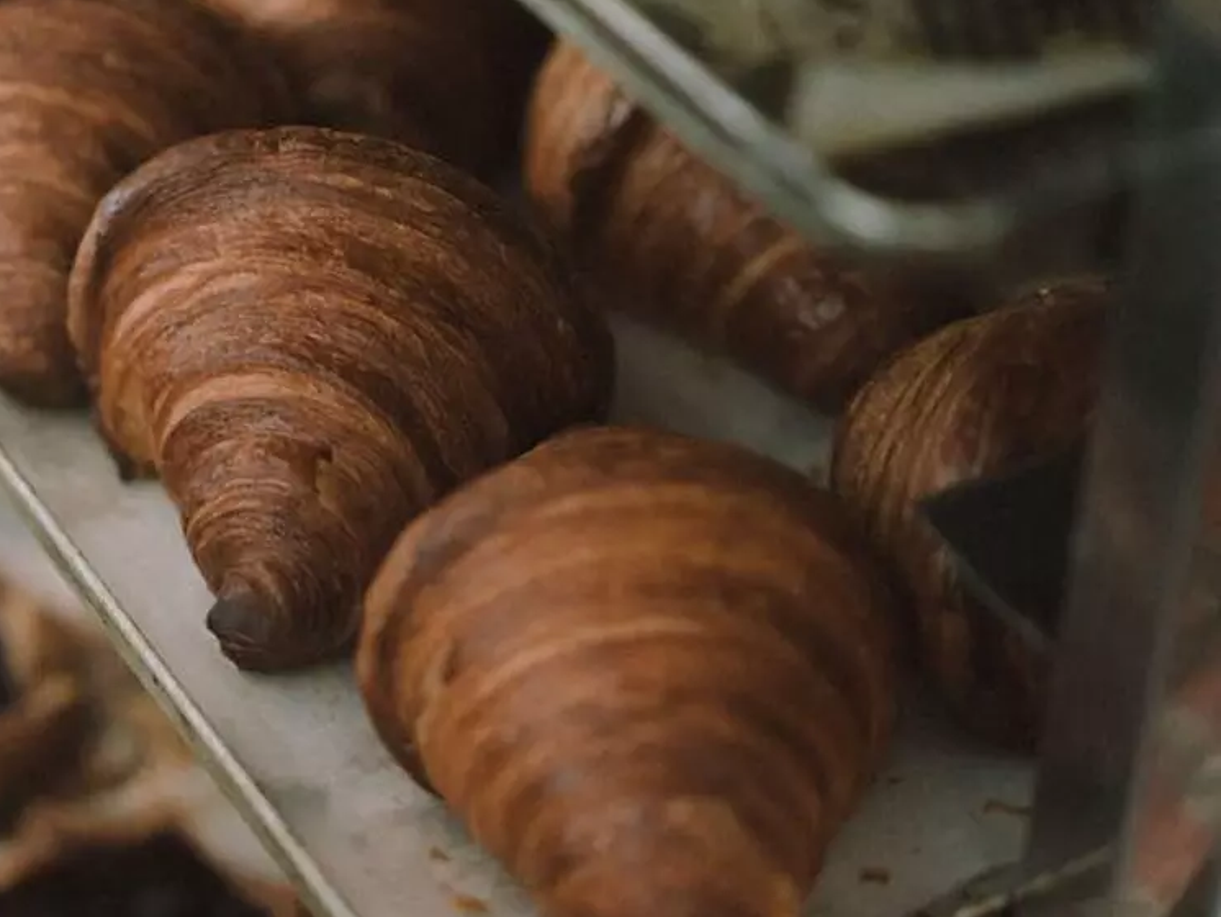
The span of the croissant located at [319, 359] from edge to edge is 85 millimetres.
